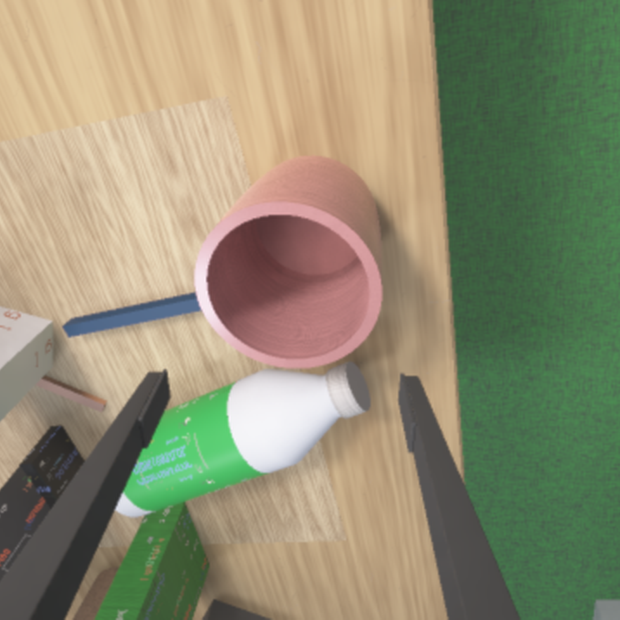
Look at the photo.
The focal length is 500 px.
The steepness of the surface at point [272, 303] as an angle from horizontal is 88 deg.
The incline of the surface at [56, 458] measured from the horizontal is 90 deg.
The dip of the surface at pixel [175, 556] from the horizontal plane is 90 deg.
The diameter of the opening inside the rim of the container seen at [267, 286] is 7 cm.
